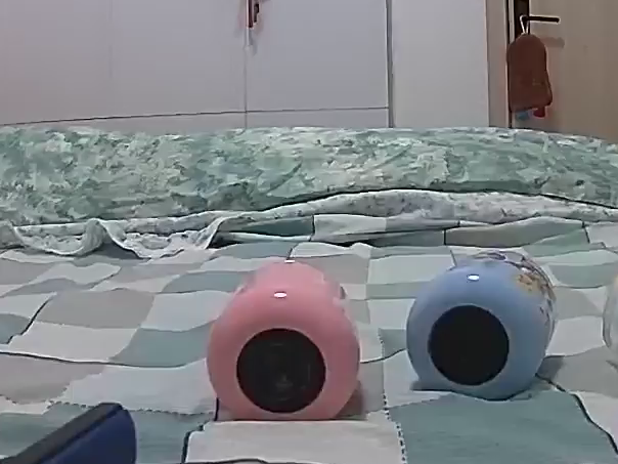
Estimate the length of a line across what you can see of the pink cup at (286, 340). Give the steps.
True size: about 7.8 cm
Edge pixels: (209, 340), (358, 340)
Apparent size = 358 - 209 = 149 px
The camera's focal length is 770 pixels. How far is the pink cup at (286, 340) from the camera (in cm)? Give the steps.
Depth = focal length * true size / apparent size = 770 * 7.8 / 149 = 40.3 cm
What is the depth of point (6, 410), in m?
0.372
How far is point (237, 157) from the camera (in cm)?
116.7
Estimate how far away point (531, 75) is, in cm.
226.2
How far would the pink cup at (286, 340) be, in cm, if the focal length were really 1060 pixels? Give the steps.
Depth = focal length * true size / apparent size = 1060 * 7.8 / 149 = 55.5 cm
